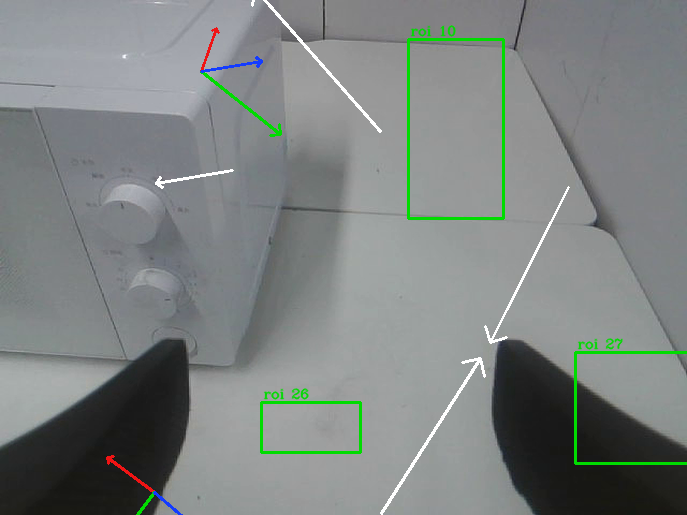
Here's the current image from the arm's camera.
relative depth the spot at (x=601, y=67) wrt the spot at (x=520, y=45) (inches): -13.3
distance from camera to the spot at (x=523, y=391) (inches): 4.2
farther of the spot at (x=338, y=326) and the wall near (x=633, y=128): wall near (x=633, y=128)
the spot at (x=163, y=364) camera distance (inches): 4.0
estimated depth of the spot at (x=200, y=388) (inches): 18.1
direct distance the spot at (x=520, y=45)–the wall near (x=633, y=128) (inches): 19.2
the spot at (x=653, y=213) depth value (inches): 22.1
